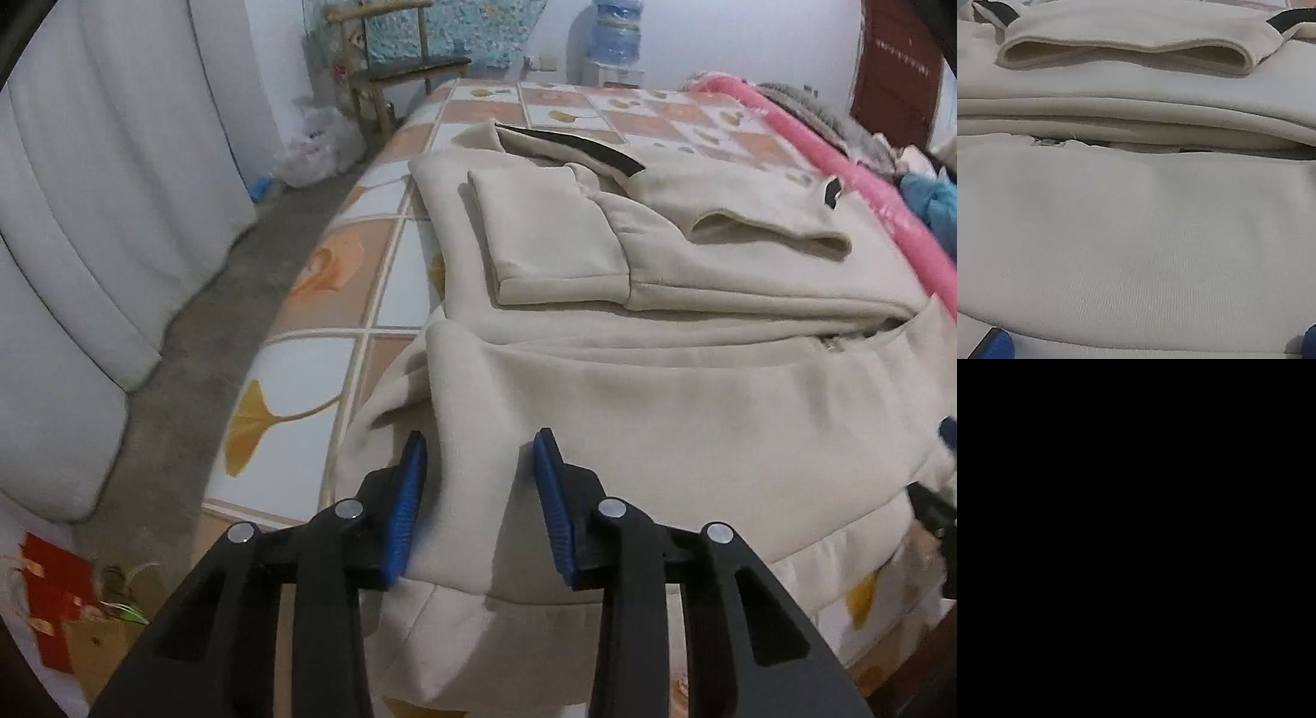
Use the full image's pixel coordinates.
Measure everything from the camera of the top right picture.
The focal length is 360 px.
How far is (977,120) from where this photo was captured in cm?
20.1

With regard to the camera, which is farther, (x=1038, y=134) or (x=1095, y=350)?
(x=1038, y=134)

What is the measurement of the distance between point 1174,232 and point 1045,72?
0.141 metres

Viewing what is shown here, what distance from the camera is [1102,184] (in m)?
0.154

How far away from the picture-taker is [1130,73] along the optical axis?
0.208 metres

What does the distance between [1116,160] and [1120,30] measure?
0.413 ft

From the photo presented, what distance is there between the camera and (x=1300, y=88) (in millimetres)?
185

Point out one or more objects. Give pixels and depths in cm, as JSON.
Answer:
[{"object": "cream sweatshirt", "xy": [1159, 232], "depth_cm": 14.2}]

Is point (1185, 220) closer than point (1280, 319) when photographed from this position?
No

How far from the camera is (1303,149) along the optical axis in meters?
0.165

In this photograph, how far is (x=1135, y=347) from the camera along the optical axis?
0.107m

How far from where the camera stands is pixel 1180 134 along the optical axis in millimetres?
176

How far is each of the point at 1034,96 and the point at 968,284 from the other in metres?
0.110

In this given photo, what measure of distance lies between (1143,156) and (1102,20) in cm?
13.3

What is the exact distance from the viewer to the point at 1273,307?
11.5 centimetres

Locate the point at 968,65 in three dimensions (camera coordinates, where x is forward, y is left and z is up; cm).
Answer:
(23.1, 12.0, 8.6)

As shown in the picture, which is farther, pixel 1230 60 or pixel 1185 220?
pixel 1230 60

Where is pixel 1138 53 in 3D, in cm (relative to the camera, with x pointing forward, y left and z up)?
(23.5, 0.0, 8.6)
